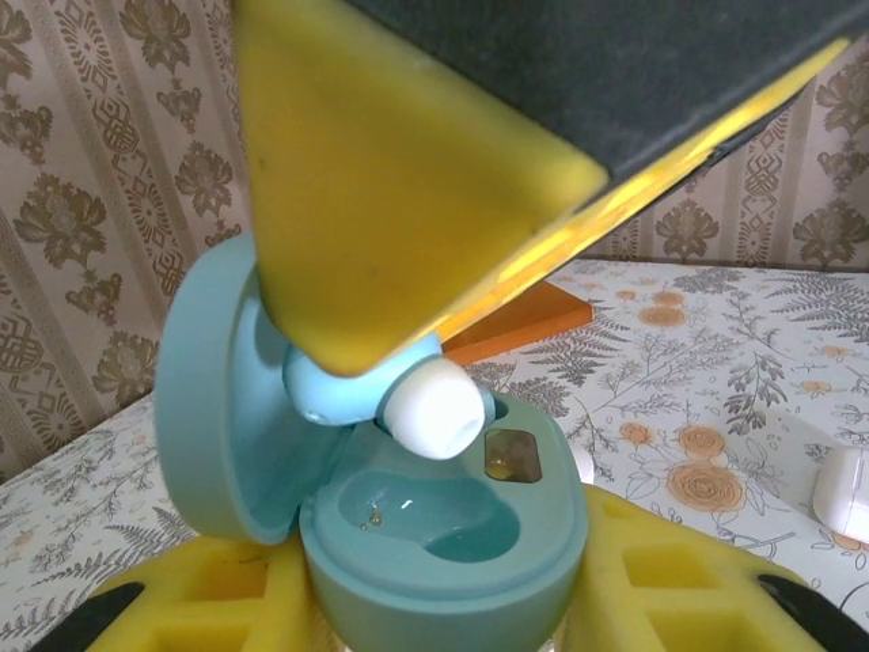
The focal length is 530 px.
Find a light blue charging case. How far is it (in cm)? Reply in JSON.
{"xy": [409, 526], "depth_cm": 7.2}
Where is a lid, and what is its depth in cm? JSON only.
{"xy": [242, 461], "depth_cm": 5.7}
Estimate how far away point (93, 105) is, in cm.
42.7
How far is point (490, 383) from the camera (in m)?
0.421
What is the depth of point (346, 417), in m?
0.067
